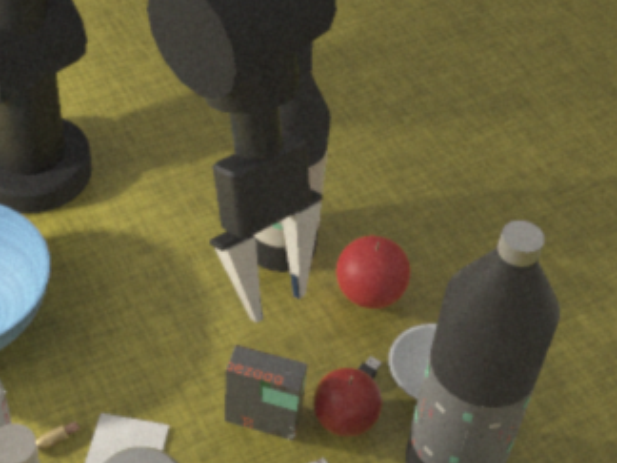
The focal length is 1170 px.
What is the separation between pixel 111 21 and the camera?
1.479 meters

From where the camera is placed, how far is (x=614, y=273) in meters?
1.254

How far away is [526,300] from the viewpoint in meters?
0.873

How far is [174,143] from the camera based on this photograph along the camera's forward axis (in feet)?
4.394

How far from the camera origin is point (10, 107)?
1.169 m

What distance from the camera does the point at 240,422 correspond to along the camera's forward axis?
1.089 metres
